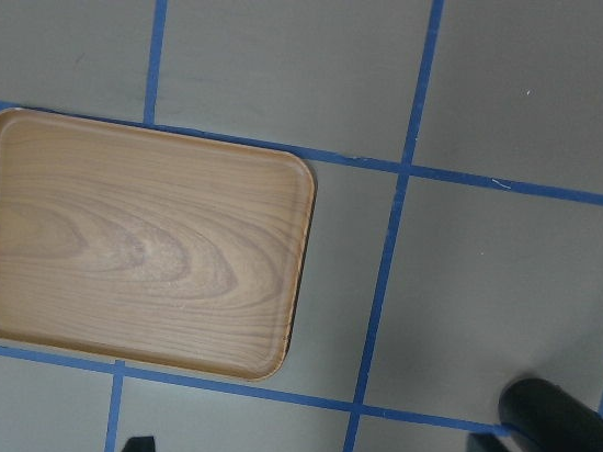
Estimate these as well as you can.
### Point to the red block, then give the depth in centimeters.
Not in the image

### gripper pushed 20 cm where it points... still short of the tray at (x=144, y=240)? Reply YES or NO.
YES

